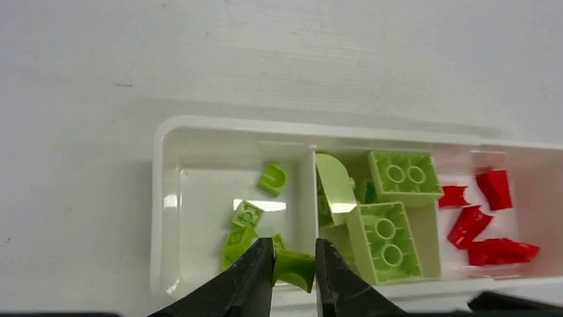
Edge to edge, the small green lego at (248,214) spans 1.6 centimeters.
Edge to edge, the small lime-green lego at (272,182) spans 1.7 centimeters.
distance from the small green lego at (248,214) to the tiny green lego at (405,177) is roughly 10.4 centimeters
